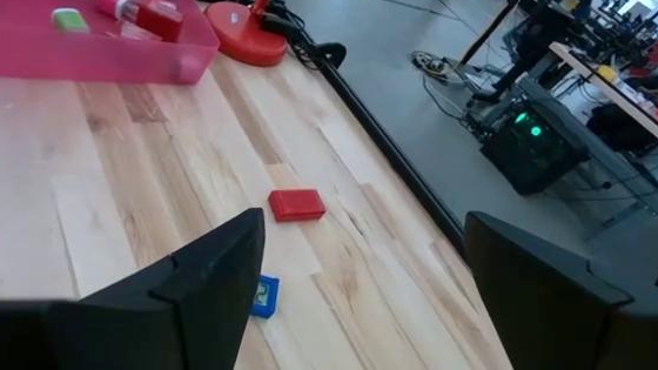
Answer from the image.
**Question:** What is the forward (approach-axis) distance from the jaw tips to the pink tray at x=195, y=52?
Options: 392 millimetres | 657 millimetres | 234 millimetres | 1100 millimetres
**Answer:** 392 millimetres

